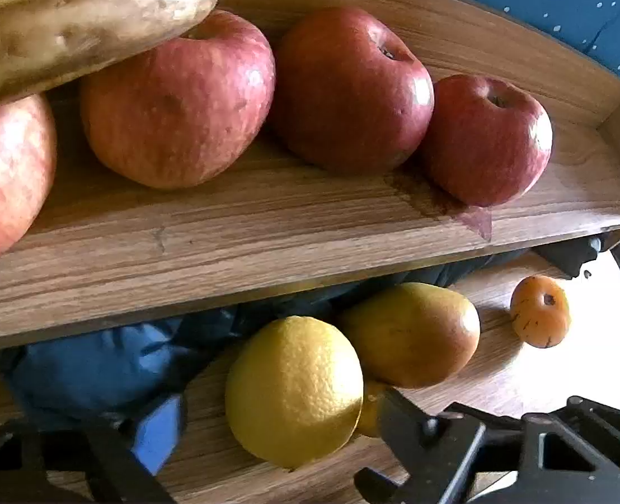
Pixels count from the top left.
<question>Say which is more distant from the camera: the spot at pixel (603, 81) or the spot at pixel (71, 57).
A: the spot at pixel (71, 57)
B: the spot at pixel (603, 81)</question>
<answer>B</answer>
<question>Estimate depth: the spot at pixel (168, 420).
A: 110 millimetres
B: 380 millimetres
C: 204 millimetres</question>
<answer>A</answer>
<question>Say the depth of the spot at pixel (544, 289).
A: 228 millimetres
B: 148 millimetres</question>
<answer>A</answer>
